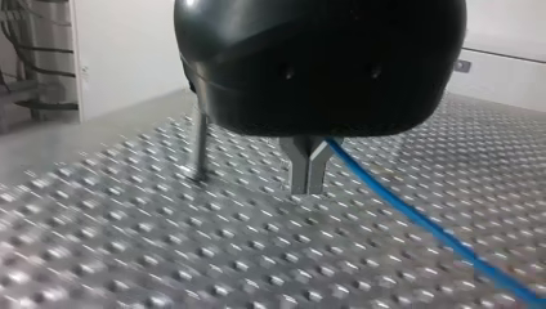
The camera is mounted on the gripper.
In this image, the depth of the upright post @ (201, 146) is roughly 26.3 centimetres.
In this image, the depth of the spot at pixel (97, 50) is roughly 146.0 centimetres.
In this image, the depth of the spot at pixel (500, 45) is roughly 97.6 centimetres.
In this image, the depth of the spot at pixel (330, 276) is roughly 20.2 centimetres.
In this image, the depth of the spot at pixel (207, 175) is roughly 27.8 centimetres.
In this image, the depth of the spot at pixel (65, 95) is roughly 188.6 centimetres.
